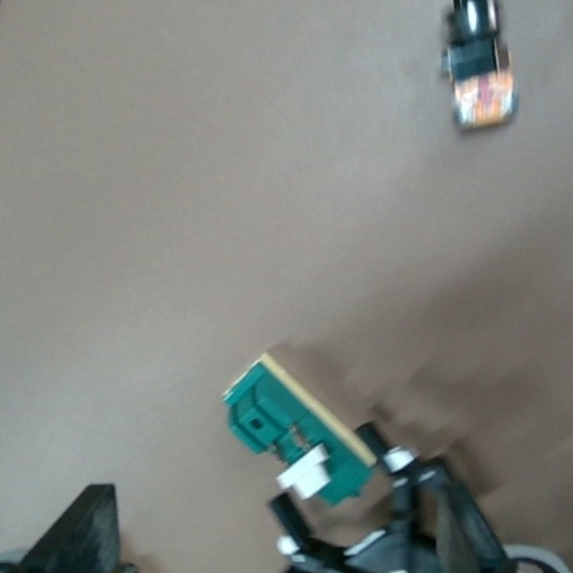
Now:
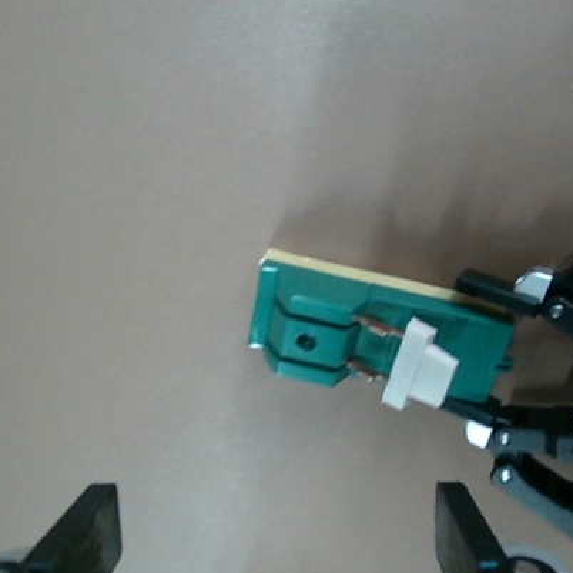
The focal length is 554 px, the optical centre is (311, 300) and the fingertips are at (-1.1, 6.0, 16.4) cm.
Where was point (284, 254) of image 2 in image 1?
[271, 362]
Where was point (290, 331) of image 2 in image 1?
[250, 413]
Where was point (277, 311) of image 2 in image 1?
[249, 396]
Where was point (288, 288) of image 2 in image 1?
[263, 389]
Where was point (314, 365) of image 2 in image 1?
[252, 437]
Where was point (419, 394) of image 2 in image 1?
[299, 485]
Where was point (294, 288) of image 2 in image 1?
[266, 391]
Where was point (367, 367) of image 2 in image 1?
[281, 452]
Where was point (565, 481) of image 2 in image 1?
out of view
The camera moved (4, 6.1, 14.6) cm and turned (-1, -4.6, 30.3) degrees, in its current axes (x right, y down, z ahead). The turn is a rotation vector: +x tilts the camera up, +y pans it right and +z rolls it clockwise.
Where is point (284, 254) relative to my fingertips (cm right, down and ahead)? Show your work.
In image 1: (271, 362)
Lens distortion: small
With the camera's turn undone = (271, 362) rotated by (1, 4.6, -30.3) degrees = (348, 353)
Shift in y = 353 - 254 = 99 px
Pixels from centre = 353 - 300 = 53 px
Depth = (focal length × move down - pixels from centre × move ahead) / shift = (554 × 6.1 - 53 × 14.6) / 99 = (3379.4 - 773.8) / 99 = 2605.6 / 99 = 26.3 cm
Right of the camera = (x - centre x) × depth / focal length = (284 - 311) × 26.3 / 554 = -1.3 cm
Down from the camera = (y - centre y) × depth / focal length = (254 - 300) × 26.3 / 554 = -2.2 cm
From the fingertips = (right, down, depth) - fingertips = (-1.3, -2.2, 26.3) - (-1.1, 6.0, 16.4) = (-0.2, -8.2, 9.9) cm
Is that point where the fingertips would close? no
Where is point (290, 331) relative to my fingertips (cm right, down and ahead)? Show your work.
In image 1: (250, 413)
Lens distortion: small
With the camera's turn undone = (250, 413) rotated by (1, 4.6, -30.3) degrees = (355, 407)
Shift in y = 407 - 331 = 76 px
Pixels from centre = 407 - 300 = 107 px
Depth = (focal length × move down - pixels from centre × move ahead) / shift = (554 × 6.1 - 107 × 14.6) / 76 = (3379.4 - 1562.2) / 76 = 1817.2 / 76 = 23.9 cm
Right of the camera = (x - centre x) × depth / focal length = (290 - 311) × 23.9 / 554 = -0.9 cm
Down from the camera = (y - centre y) × depth / focal length = (331 - 300) × 23.9 / 554 = 1.3 cm
From the fingertips = (right, down, depth) - fingertips = (-0.9, 1.3, 23.9) - (-1.1, 6.0, 16.4) = (0.2, -4.7, 7.5) cm
Is that point where the fingertips would close? no
